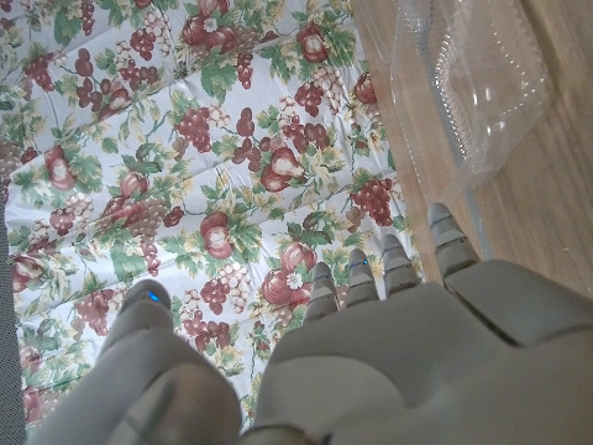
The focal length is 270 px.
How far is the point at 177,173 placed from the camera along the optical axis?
2.109 feet

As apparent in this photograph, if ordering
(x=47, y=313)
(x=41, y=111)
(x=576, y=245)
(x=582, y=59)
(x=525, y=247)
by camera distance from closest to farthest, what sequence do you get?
(x=582, y=59) → (x=576, y=245) → (x=525, y=247) → (x=47, y=313) → (x=41, y=111)

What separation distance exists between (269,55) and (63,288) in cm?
64.3

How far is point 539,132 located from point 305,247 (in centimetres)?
40.4

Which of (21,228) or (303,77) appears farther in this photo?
(21,228)

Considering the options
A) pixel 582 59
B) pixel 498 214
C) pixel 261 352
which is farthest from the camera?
pixel 261 352

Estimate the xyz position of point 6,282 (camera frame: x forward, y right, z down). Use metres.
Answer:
(0.660, -0.643, 0.124)

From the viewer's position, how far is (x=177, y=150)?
0.65m

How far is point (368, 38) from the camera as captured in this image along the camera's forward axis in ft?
1.63

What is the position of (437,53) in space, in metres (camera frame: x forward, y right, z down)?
(0.237, 0.124, -0.135)

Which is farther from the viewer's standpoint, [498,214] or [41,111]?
[41,111]

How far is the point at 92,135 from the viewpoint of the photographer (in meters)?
0.66

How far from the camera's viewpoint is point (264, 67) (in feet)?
1.94

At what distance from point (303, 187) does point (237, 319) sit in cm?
27.6

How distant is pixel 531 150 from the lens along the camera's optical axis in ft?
0.52

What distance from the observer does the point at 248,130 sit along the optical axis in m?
0.61

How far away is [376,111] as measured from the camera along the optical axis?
1.830 ft

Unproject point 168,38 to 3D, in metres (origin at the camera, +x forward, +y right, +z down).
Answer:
(0.676, -0.294, -0.391)

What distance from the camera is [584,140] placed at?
0.405ft

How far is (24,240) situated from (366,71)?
84.0cm

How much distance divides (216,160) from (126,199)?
0.760ft

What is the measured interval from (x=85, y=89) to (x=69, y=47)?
0.326ft
